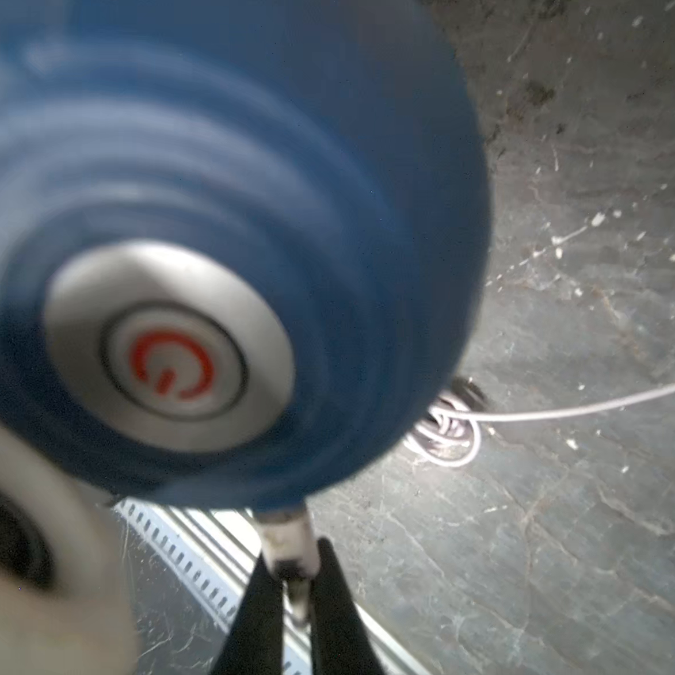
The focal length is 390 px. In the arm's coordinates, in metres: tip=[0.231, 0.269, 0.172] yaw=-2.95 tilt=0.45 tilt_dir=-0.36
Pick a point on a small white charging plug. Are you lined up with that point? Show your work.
Small white charging plug: at (288, 541)
Where the gripper would land: (402, 362)
Gap right in the image ≈ 0.002 m
Gap up in the image ≈ 0.015 m (measured parallel to the ground, though from here the point appears below the landing spot)
Image right, in the arm's axes = (cos(yaw), sin(yaw)) = (cos(-2.95), sin(-2.95)) = (-0.982, -0.190)
Image up, in the arm's axes = (-sin(yaw), cos(yaw)) = (0.190, -0.982)
Move = gap right × image right + gap up × image up = 0.002 × (-0.982, -0.190) + 0.015 × (0.190, -0.982) = (0.001, -0.015) m
Target = tip + move = (0.231, 0.269) + (0.001, -0.015) = (0.232, 0.254) m
Distance to move = √(0.001² + (-0.015)²) = 0.015 m
Lined up (within 0.02 m)? 0.015 < 0.02, so yes
